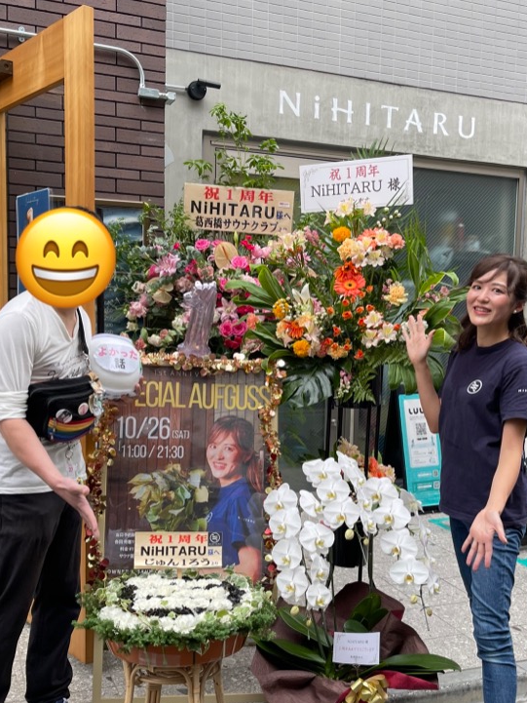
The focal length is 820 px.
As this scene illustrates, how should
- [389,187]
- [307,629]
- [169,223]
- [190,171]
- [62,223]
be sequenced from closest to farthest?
[62,223]
[307,629]
[389,187]
[169,223]
[190,171]

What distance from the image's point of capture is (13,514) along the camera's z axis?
9.52 ft

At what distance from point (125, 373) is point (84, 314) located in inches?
10.9

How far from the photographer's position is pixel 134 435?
3511 millimetres

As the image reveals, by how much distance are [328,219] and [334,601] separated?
1.67 meters

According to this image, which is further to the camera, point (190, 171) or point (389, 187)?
point (190, 171)

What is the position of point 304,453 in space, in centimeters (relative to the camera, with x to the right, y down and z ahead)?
(20, 51, 407)

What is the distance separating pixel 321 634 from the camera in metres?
3.25

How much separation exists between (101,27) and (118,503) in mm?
3362

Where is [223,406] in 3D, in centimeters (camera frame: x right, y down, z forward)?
(-18, 24, 360)

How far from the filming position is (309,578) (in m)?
3.24

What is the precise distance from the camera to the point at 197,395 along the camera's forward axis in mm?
3570

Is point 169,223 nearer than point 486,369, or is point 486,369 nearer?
point 486,369

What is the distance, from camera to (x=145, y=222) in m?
5.41

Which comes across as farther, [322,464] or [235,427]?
[235,427]

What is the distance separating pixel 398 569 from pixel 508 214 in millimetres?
5515

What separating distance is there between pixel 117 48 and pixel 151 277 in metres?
2.06

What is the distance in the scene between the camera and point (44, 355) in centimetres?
289

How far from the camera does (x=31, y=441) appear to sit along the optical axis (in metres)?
2.73

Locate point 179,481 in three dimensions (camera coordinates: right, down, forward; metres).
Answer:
(-0.36, 0.56, 3.49)

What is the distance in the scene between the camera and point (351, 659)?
3.06 meters

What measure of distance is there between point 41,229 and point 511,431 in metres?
1.73

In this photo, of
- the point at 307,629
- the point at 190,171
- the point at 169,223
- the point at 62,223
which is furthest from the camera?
the point at 190,171
